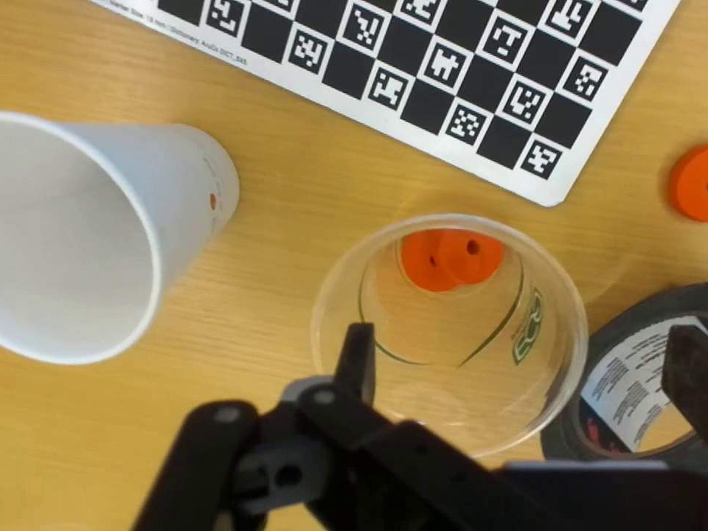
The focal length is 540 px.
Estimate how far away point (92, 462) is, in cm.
36.1
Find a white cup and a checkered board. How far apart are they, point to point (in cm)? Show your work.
White cup: at (91, 203), depth ≈ 25.9 cm
Checkered board: at (491, 80), depth ≈ 24.7 cm
Gap in the image plane ≈ 19.8 cm
Depth gap = 25.9 − 24.7 = 1.2 cm
Total distance = √(gap in the image plane² + depth gap²) = √(19.8² + 1.2²) = 19.8 cm
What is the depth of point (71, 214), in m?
0.246
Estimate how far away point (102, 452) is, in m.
0.357
